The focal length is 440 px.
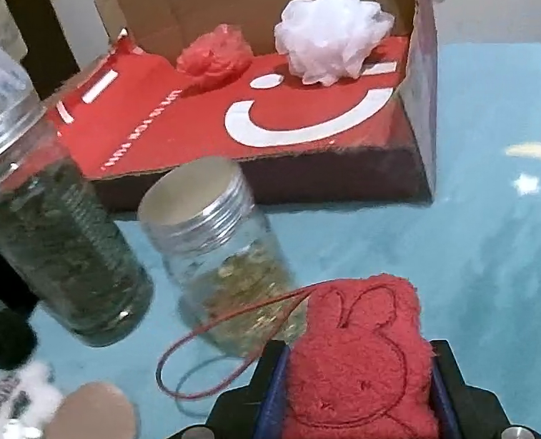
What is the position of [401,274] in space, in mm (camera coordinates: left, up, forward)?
(-59, -25, 191)

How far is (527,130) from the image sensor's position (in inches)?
9.44

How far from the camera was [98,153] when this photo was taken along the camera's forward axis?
0.401m

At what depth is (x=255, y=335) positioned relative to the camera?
0.569ft

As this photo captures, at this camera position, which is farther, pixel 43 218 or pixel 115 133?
pixel 115 133

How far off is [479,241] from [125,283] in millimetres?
174

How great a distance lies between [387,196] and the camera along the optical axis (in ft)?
0.739

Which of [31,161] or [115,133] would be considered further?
[115,133]

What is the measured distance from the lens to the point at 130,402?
0.582 feet

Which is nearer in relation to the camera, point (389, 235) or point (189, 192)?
point (189, 192)

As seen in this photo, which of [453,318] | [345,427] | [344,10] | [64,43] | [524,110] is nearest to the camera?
[345,427]

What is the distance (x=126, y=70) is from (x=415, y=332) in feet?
1.557

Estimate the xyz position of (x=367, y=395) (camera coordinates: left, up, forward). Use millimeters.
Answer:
(-21, -40, 92)

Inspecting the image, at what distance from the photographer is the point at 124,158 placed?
1.223ft

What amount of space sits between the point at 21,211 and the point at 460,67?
13.06 inches

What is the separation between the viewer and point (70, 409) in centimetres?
18.3

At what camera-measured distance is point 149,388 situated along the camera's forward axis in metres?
0.190

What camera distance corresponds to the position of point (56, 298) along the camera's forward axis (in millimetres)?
198

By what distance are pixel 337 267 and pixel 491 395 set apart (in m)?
0.125

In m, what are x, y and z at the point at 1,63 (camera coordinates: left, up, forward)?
(0.901, 0.505, 1.181)

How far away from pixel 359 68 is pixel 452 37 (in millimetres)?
1016

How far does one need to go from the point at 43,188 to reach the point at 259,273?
0.101 meters

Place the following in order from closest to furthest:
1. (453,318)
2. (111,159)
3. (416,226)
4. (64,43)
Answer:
1. (453,318)
2. (416,226)
3. (111,159)
4. (64,43)
